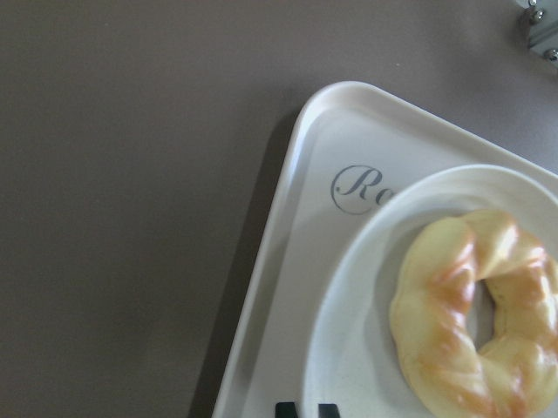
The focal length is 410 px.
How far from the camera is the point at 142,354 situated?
0.170 metres

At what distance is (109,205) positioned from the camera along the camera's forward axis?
0.567 feet

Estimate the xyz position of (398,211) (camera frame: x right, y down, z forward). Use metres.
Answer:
(0.061, 0.000, 0.209)

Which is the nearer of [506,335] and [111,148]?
[111,148]

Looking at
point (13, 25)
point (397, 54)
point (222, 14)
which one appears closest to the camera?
point (13, 25)

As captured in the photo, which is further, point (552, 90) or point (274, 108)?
point (552, 90)

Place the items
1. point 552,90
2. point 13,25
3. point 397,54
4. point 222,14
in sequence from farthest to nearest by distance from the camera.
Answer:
1. point 552,90
2. point 397,54
3. point 222,14
4. point 13,25

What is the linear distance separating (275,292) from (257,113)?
8.8 cm

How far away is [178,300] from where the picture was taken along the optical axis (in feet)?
0.582

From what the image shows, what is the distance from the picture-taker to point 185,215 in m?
0.183

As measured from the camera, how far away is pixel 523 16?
27.7cm

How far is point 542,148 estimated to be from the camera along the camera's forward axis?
26.8 centimetres

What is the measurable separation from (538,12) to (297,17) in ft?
0.572

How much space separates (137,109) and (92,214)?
5.1cm

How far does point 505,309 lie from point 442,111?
11.7 cm

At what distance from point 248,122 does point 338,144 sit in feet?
0.166

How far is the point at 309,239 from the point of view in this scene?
0.664 ft

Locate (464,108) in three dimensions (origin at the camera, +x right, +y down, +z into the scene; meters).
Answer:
(0.113, -0.063, 0.249)

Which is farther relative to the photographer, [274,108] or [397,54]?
[397,54]

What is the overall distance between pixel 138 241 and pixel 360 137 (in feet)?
0.416

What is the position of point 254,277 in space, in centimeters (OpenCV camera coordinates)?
(-1.2, 3.0, 18.5)

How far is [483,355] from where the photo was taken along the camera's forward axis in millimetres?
203

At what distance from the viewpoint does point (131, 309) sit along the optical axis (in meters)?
0.170
